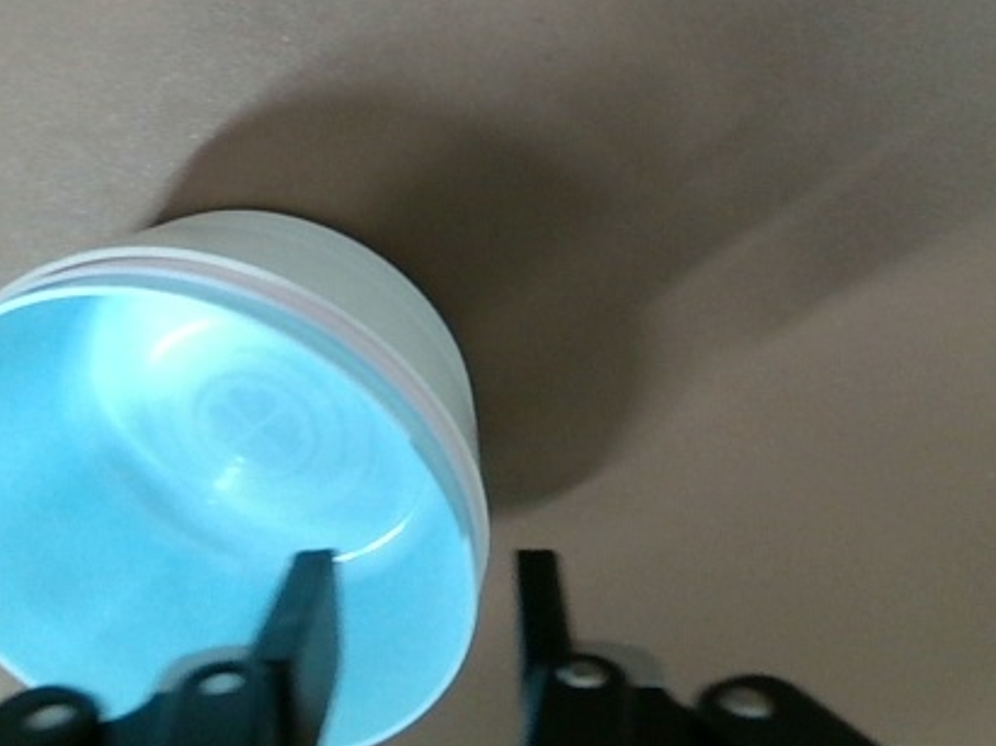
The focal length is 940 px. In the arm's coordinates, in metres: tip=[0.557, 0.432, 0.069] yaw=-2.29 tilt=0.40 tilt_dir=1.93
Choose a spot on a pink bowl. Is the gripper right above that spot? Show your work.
Pink bowl: at (355, 333)
Going straight down, the gripper lands at: (463, 476)
Error right in the image ≈ -0.017 m
Error up in the image ≈ 0.038 m
Image right, in the arm's axes = (cos(yaw), sin(yaw)) = (cos(-2.29), sin(-2.29)) = (-0.659, -0.752)
Image up, in the arm's axes = (-sin(yaw), cos(yaw)) = (0.752, -0.659)
Move = error right · image right + error up · image up = -0.017 · (-0.659, -0.752) + 0.038 · (0.752, -0.659) = (0.040, -0.012) m
Goal = tip + move = (0.557, 0.432) + (0.040, -0.012) = (0.597, 0.420) m
Length of the move = √(0.040² + (-0.012)²) = 0.042 m
Lined up (within 0.02 m)? 0.042 ≥ 0.02, so no
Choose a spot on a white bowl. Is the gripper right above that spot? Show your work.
White bowl: at (374, 282)
Going straight down, the gripper lands at: (463, 476)
Error right in the image ≈ -0.023 m
Error up in the image ≈ 0.033 m
Image right, in the arm's axes = (cos(yaw), sin(yaw)) = (cos(-2.29), sin(-2.29)) = (-0.659, -0.752)
Image up, in the arm's axes = (-sin(yaw), cos(yaw)) = (0.752, -0.659)
Move = error right · image right + error up · image up = -0.023 · (-0.659, -0.752) + 0.033 · (0.752, -0.659) = (0.040, -0.004) m
Goal = tip + move = (0.557, 0.432) + (0.040, -0.004) = (0.597, 0.428) m
Length of the move = √(0.040² + (-0.004)²) = 0.040 m
Lined up (within 0.02 m)? 0.040 ≥ 0.02, so no
